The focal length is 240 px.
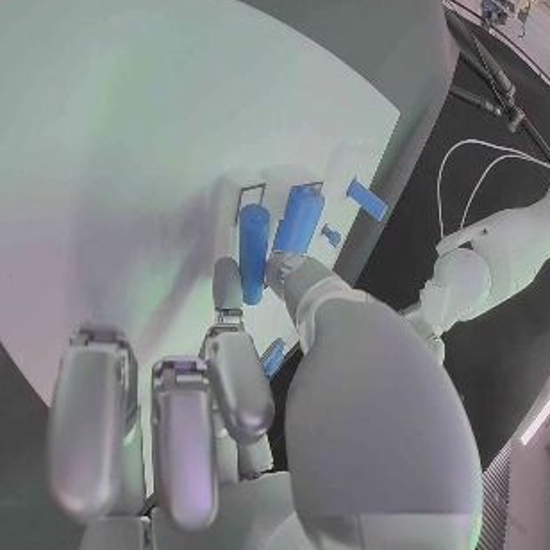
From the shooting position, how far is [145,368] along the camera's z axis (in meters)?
0.14

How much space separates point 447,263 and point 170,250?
1.253 feet

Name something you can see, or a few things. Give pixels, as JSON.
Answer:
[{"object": "block", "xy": [254, 252]}]

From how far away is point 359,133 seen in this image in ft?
0.70

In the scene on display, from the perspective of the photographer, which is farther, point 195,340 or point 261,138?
point 195,340

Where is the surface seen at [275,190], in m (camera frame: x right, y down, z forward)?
(0.001, -0.045, 0.157)

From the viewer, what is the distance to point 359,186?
0.776 ft

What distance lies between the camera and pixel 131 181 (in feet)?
0.26

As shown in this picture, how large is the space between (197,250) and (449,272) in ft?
1.19

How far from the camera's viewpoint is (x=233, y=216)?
0.14 metres

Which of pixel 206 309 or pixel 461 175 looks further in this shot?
pixel 461 175

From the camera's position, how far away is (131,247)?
92 mm

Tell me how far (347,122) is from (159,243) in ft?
0.54

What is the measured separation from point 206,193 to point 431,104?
20.42 inches

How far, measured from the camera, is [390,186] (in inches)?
17.79

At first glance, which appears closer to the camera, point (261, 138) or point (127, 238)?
point (127, 238)

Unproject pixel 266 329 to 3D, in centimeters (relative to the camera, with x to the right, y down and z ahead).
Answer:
(-1.0, 5.3, 28.9)

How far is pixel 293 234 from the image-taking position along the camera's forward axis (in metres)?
0.15
